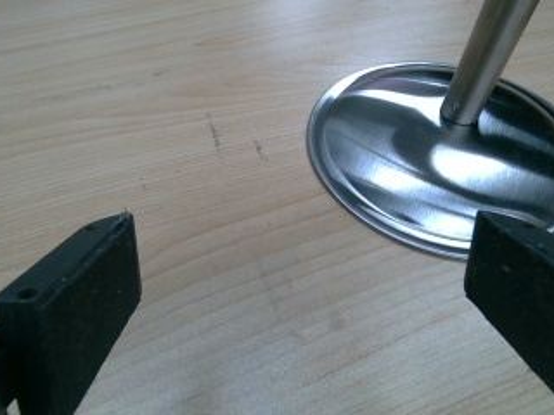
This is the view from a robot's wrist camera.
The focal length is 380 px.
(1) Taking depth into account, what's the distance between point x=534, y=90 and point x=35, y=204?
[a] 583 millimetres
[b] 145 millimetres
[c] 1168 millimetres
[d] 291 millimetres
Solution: d
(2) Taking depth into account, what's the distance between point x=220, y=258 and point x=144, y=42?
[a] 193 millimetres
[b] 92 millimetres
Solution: a
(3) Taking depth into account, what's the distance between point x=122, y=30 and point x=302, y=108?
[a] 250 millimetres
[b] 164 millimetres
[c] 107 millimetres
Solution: b
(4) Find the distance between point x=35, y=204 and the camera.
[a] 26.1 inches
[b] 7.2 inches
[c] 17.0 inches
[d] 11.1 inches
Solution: b
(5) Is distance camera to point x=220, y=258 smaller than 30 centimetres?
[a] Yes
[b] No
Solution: a
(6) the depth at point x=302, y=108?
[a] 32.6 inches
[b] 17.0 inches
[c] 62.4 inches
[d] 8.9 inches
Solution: d
